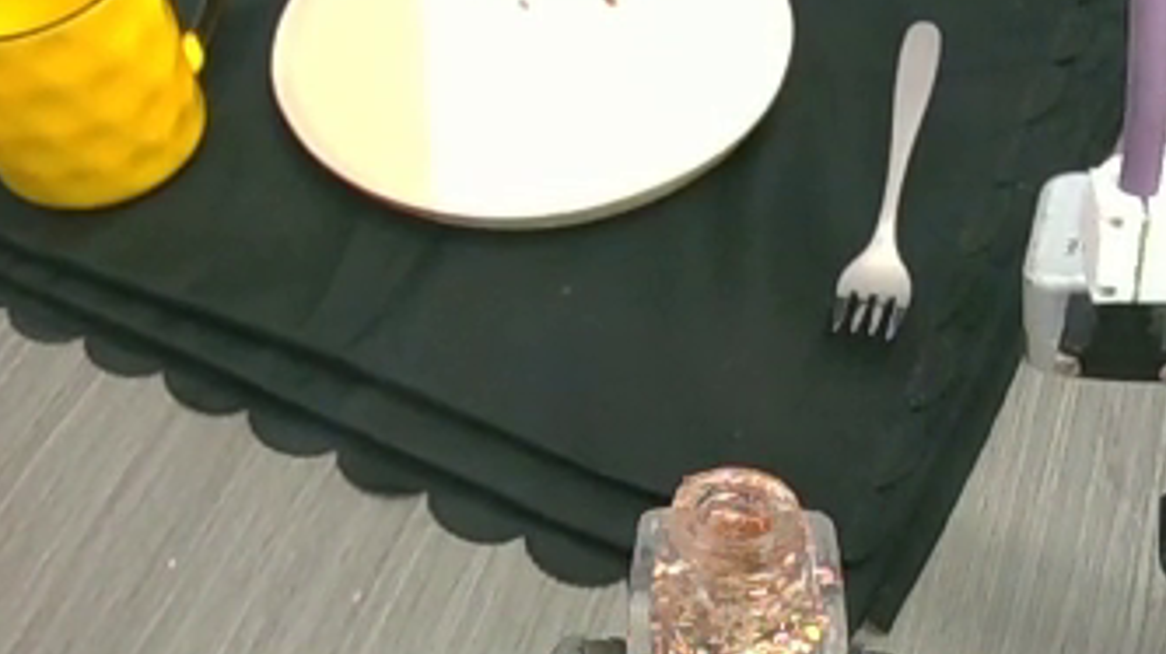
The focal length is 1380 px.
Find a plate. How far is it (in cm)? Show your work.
Position in the image: (530, 50)
Endpoints: (274, 52), (789, 52)
Apparent size = 789 - 274 = 515 px
Real size ≈ 20.8 cm
Depth = focal length × real size / apparent size = 1380 × 20.8 / 515 = 55.7 cm
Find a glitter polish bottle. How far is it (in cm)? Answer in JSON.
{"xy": [740, 582], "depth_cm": 11.6}
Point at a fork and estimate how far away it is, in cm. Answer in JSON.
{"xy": [873, 292], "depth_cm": 49.4}
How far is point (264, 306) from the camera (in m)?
0.489
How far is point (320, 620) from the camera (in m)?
0.434
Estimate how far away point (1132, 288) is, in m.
0.245
